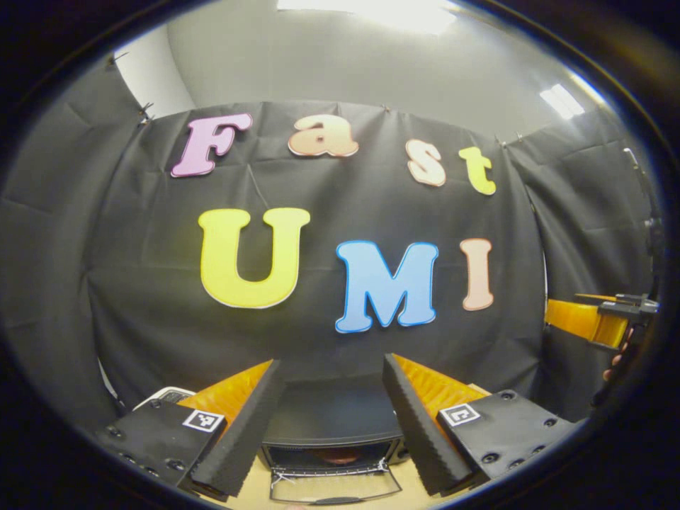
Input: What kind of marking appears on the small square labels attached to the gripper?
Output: Black-and-white fiducial marker patterns
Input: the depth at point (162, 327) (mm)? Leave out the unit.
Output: 521
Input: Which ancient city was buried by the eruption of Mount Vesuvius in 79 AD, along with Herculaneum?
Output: The city of Pompeii was buried by that eruption.
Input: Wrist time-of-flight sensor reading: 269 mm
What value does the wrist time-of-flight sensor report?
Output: 269 mm
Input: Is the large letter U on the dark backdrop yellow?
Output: Yes, the large letter U is yellow.
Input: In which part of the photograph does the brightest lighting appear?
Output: The brightest lighting appears at the top of the photograph, where ceiling lights are visible.
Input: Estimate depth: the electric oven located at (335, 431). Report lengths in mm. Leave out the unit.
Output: 325
